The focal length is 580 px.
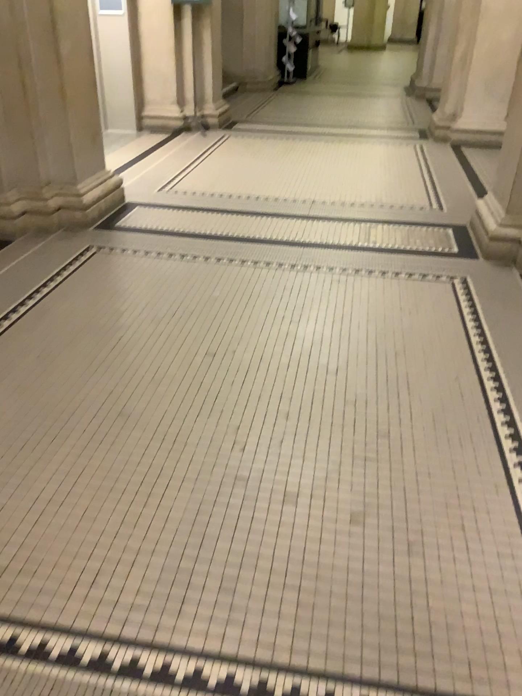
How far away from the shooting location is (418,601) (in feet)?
5.21

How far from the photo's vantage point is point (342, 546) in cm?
174

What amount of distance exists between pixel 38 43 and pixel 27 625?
11.6 feet

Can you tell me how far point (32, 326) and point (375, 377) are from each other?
1703mm

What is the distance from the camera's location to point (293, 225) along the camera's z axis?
171 inches

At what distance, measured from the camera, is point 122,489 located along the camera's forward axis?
75.8 inches

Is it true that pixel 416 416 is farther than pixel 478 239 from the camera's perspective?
No

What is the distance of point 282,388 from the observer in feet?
8.09

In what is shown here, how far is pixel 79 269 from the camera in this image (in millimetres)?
3551

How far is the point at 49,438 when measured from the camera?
2148 mm

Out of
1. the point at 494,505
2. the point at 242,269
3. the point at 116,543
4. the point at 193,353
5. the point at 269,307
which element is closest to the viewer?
the point at 116,543

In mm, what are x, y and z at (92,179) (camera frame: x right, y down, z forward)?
(-1247, -1199, 4301)

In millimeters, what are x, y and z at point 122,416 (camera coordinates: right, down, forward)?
(-540, 297, 2268)

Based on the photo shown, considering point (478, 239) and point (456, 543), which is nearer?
point (456, 543)

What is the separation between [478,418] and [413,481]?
512 millimetres

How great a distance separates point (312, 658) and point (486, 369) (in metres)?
1.64

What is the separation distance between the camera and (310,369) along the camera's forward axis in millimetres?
2604

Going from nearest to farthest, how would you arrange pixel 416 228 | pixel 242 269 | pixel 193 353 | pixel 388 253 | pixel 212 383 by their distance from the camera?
pixel 212 383 < pixel 193 353 < pixel 242 269 < pixel 388 253 < pixel 416 228

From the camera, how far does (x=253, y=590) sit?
1605mm

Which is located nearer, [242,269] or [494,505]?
[494,505]

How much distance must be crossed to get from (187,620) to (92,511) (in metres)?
0.51

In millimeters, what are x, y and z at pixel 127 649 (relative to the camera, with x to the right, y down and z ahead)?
(-328, 767, 1433)

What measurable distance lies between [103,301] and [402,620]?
88.6 inches
